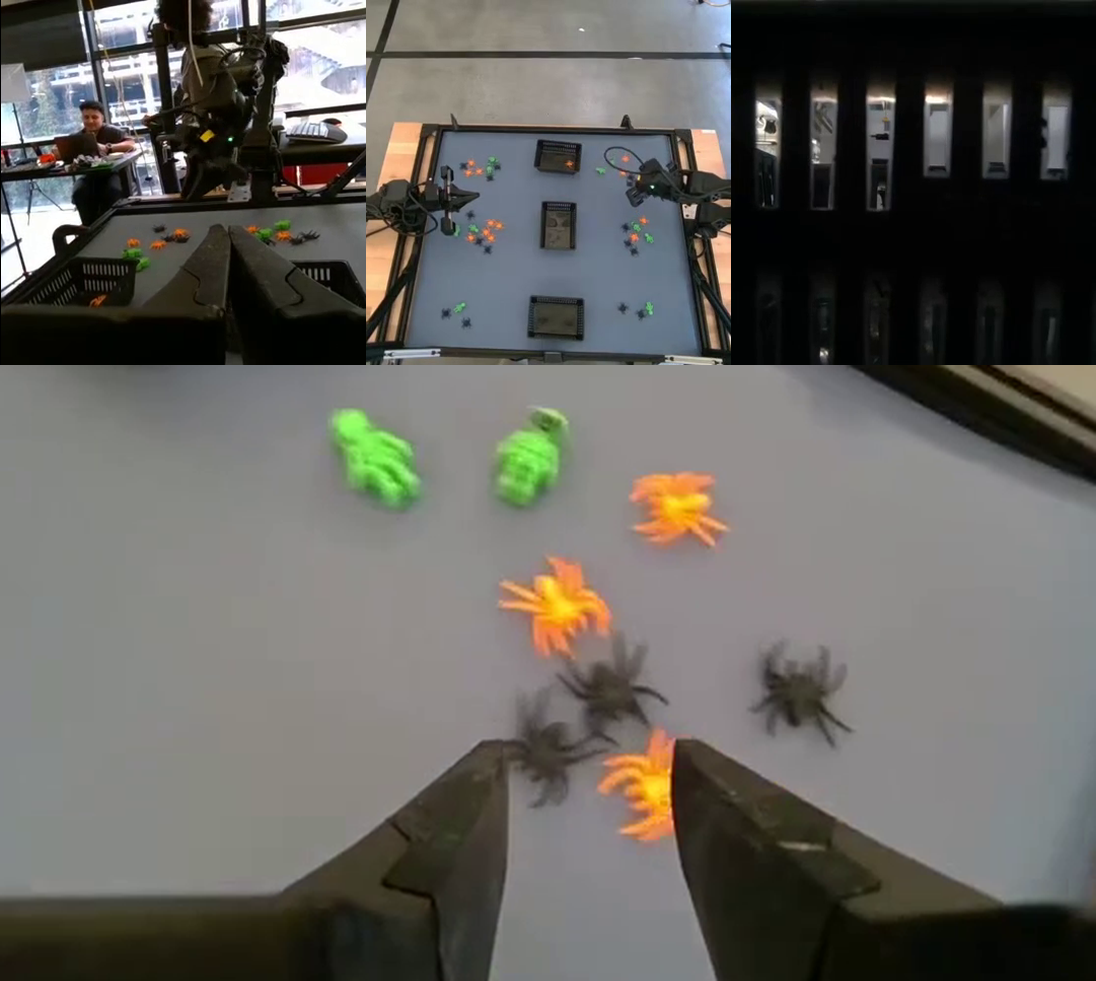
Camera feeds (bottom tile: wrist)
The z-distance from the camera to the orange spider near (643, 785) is 185 millimetres.
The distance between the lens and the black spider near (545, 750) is 186 millimetres.
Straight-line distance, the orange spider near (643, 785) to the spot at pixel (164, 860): 132 millimetres.
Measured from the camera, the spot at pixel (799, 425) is 234 millimetres away.
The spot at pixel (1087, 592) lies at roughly 223 millimetres from the camera.
